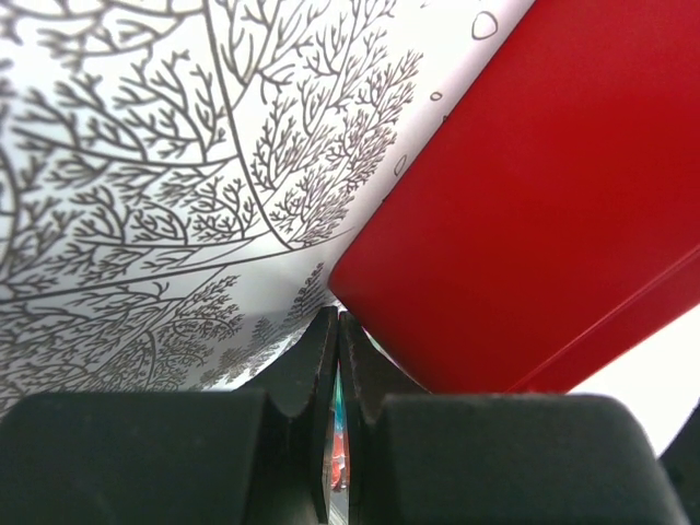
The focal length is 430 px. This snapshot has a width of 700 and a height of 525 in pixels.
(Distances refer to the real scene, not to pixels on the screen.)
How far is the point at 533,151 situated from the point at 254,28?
0.065 metres

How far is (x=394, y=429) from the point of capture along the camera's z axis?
1.26 inches

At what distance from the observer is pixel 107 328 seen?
65mm

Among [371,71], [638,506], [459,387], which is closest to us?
[638,506]

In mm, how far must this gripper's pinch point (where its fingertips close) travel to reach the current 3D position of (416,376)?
41

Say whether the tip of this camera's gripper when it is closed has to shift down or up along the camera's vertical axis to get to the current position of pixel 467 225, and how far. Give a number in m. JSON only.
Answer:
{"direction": "up", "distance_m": 0.027}

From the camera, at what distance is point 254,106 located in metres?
0.051

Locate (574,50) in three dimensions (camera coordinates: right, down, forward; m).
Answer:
(0.043, -0.040, 0.079)

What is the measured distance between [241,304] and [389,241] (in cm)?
4.0

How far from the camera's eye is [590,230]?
8.5 cm

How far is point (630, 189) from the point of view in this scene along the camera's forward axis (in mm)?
80

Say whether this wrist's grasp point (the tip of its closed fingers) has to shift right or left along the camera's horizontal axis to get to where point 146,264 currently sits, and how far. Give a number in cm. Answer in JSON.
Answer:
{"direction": "left", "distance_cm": 2.6}

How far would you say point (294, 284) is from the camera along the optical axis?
10.9 cm

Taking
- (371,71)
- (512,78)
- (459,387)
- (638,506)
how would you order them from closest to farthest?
(638,506) → (371,71) → (512,78) → (459,387)

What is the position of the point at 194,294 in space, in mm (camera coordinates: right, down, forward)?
(-26, 5, 76)

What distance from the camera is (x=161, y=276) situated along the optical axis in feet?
0.211

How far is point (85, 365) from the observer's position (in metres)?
0.068

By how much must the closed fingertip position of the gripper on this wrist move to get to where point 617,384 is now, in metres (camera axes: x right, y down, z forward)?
(0.499, 0.195, 0.616)

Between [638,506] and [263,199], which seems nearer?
[638,506]

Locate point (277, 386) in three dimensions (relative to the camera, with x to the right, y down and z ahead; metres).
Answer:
(-0.012, 0.023, 0.080)

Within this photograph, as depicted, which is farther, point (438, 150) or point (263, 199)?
point (438, 150)

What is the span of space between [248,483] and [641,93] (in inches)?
3.47

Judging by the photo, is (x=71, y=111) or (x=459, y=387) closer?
(x=71, y=111)

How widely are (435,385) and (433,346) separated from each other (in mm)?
11

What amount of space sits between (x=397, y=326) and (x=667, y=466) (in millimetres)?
125

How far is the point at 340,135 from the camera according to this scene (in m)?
0.070

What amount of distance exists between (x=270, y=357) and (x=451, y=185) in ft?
0.279
